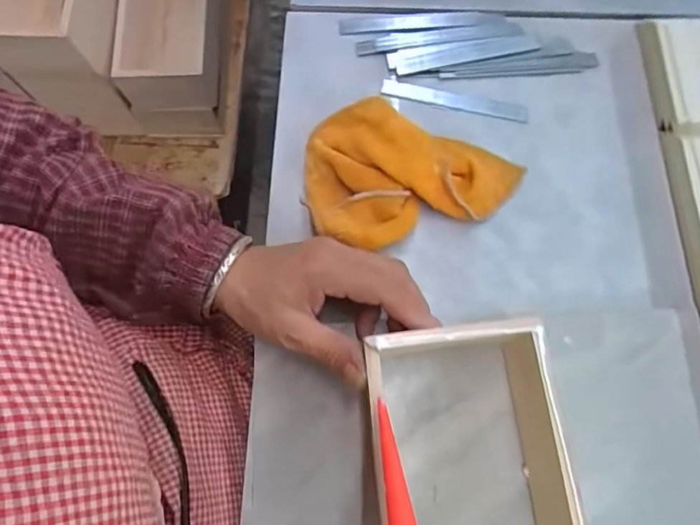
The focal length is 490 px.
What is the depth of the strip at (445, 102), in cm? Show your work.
Opposite edges: (380, 86), (528, 115)
Physical span ≈ 12.0 cm
Span in pixels = √((528 − 380)² + (115 − 86)²) = 151 px
Distance = focal length × physical span ÷ span in pixels = 490 × 12.0 ÷ 151 = 38.9 cm
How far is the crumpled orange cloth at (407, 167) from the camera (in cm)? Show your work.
Opposite edges: (304, 173), (525, 173)
Physical span ≈ 15.7 cm
Span in pixels = 525 − 304 = 221 px
Distance = focal length × physical span ÷ span in pixels = 490 × 15.7 ÷ 221 = 34.8 cm
